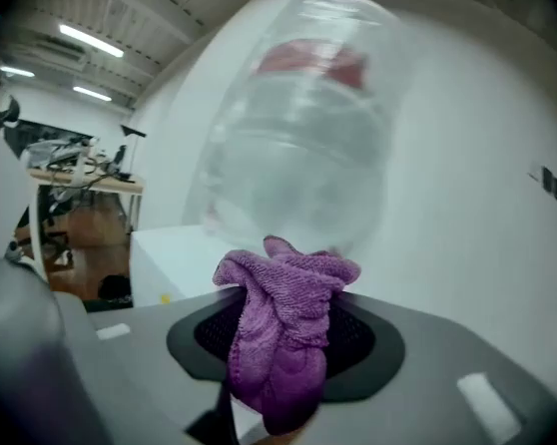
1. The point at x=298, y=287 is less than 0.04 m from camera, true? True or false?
false
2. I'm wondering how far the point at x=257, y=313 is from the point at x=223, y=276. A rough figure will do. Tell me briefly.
About 0.04 m apart.
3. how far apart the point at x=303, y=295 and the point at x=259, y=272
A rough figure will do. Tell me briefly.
0.03 m
